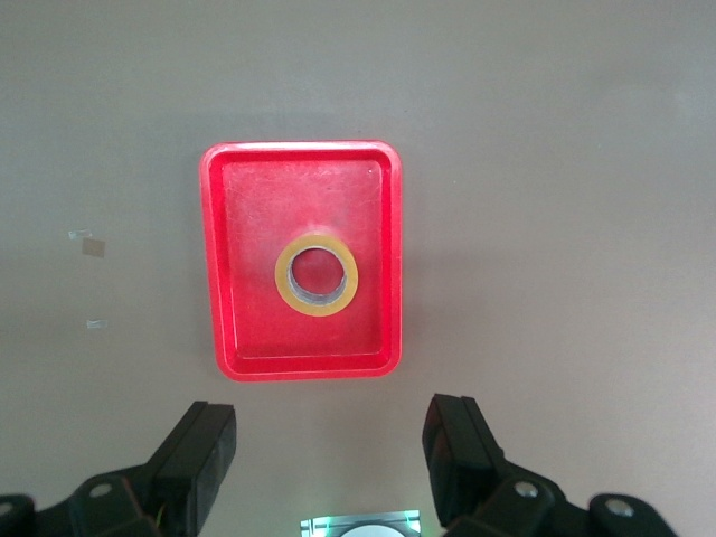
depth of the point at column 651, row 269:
25.5 inches
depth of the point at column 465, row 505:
7.3 inches
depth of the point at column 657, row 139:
23.9 inches
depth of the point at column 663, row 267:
25.5 inches
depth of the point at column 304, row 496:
27.6 inches
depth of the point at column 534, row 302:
25.6 inches
